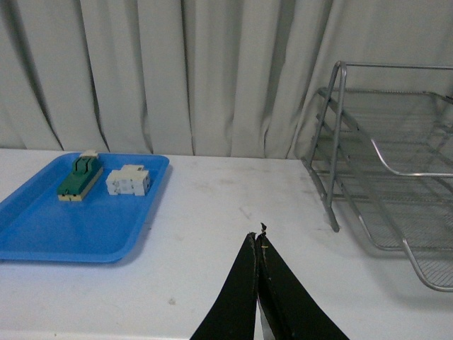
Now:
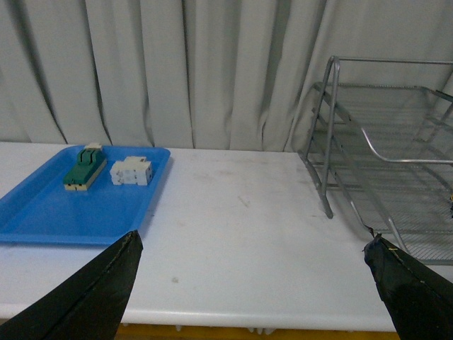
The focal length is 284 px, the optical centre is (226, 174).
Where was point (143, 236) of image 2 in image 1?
[139, 251]
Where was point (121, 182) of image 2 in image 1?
[117, 192]
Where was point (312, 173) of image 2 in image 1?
[317, 183]
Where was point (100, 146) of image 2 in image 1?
[96, 154]
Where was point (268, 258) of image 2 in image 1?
hidden
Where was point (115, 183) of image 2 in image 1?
[111, 193]
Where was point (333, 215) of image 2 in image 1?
[339, 228]
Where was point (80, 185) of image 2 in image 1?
[74, 195]
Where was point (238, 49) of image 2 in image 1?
[240, 54]
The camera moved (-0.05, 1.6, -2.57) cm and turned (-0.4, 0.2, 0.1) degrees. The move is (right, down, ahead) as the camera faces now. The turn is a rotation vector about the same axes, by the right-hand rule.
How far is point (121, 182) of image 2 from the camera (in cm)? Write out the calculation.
In image 1: (117, 192)
Lens distortion: small
Corrected for the turn = (117, 192) rotated by (0.4, -0.2, -0.1) degrees = (116, 190)
Shift in y = 190 − 182 = 8 px, too small to triangulate
Depth ≈ 59.6 cm
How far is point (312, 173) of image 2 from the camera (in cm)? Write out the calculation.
In image 1: (317, 183)
Lens distortion: small
Corrected for the turn = (317, 183) rotated by (0.4, -0.2, -0.1) degrees = (316, 181)
Shift in y = 181 − 173 = 8 px, too small to triangulate
Depth ≈ 64.5 cm
